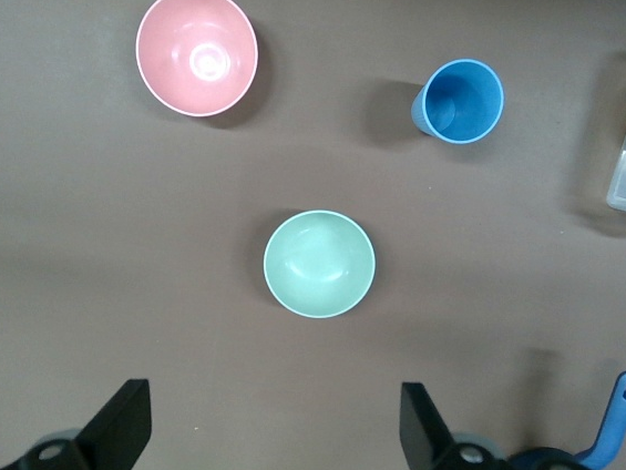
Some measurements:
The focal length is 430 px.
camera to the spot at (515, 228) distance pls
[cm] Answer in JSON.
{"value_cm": 57.1}
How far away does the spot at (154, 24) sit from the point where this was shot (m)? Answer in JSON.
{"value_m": 0.473}
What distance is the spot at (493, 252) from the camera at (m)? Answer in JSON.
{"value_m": 0.577}
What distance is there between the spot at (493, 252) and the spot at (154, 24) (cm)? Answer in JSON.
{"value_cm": 50.3}
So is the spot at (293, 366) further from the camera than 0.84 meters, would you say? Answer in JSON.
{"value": false}
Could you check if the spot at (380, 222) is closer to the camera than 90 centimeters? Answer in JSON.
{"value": true}
